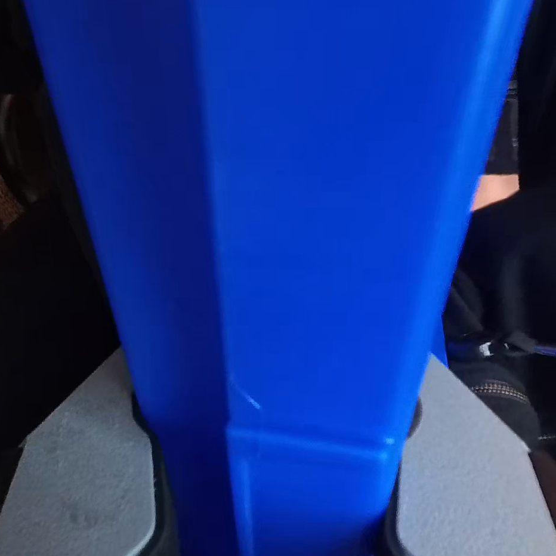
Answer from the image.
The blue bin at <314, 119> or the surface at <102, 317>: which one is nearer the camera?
blue bin at <314, 119>
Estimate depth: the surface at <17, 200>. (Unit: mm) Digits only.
851
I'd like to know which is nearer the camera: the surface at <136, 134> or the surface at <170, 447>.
surface at <136, 134>
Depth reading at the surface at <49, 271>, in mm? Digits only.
251
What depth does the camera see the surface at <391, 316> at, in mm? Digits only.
60
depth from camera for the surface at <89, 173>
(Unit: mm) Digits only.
66
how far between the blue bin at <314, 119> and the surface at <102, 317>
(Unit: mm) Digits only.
209
